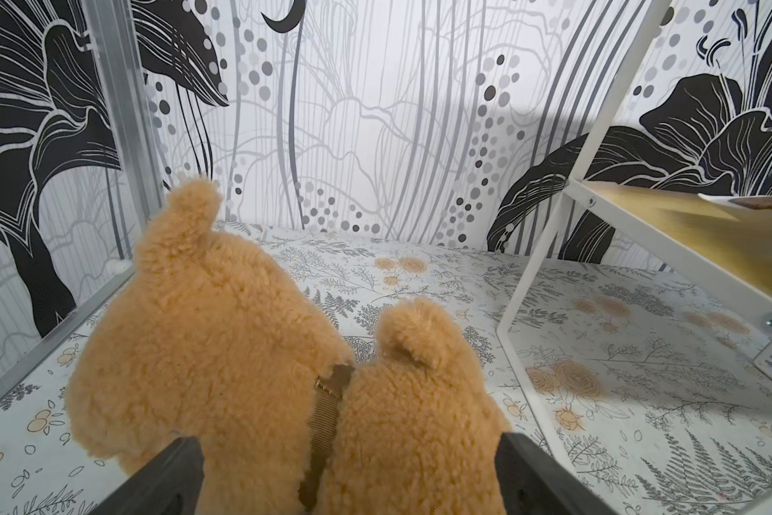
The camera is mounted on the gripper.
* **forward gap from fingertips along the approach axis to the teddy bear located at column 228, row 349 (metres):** 0.052
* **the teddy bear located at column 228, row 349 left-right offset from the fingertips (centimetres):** left: 5.2
